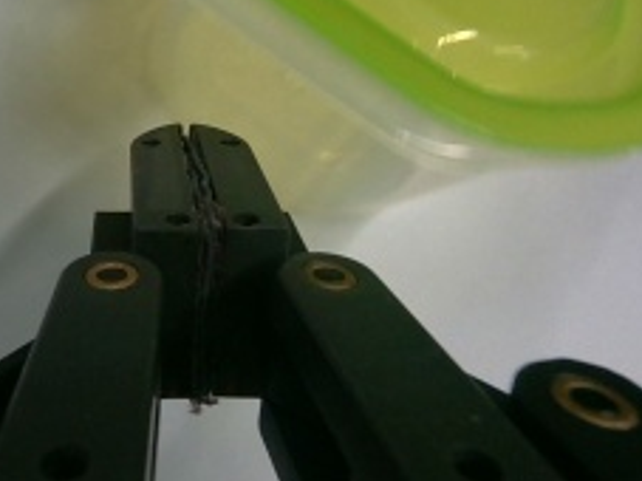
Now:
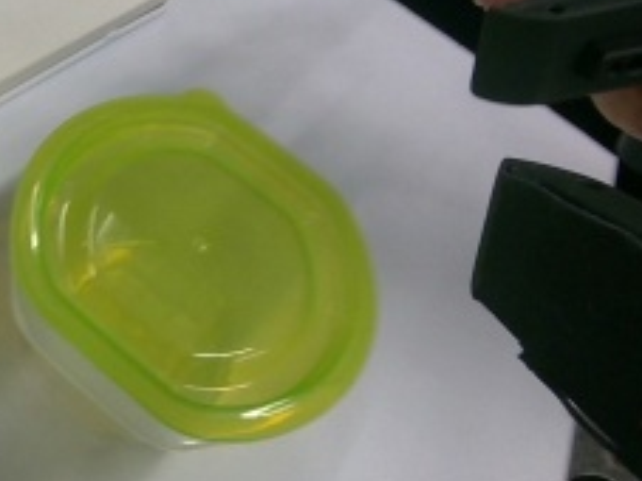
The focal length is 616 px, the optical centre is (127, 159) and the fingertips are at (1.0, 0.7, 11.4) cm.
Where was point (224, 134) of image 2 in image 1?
out of view
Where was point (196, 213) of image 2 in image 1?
out of view
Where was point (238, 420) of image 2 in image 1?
[543, 124]
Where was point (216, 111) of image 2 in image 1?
out of view
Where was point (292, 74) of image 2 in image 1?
out of view
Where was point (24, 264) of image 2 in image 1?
out of view
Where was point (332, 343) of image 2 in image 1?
out of view
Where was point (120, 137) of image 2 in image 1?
out of view
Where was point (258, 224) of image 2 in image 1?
out of view
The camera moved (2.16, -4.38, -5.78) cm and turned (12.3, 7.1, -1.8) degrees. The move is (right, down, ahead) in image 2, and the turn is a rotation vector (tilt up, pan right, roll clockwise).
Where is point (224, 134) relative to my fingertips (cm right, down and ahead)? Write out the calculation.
Match in image 1: out of view, so can't triangulate
Estimated depth ≈ 20.3 cm
Right of the camera = (x − centre x) × depth / focal length = (224 − 127) × 20.3 / 616 = 3.2 cm
Down from the camera = (y − centre y) × depth / focal length = (134 − 159) × 20.3 / 616 = -0.8 cm
From the fingertips = (right, down, depth) − fingertips = (3.2, -0.8, 20.3) − (1.0, 0.7, 11.4) = (2.2, -1.5, 8.9) cm
Between the fingers? no
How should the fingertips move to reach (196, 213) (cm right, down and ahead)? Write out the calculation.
Match in image 1: out of view, so can't triangulate
Estimated depth ≈ 18.3 cm
Right of the camera = (x − centre x) × depth / focal length = (196 − 127) × 18.3 / 616 = 2.0 cm
Down from the camera = (y − centre y) × depth / focal length = (213 − 159) × 18.3 / 616 = 1.6 cm
From the fingertips = (right, down, depth) − fingertips = (2.0, 1.6, 18.3) − (1.0, 0.7, 11.4) = (1.0, 0.9, 6.9) cm
Between the fingers? no
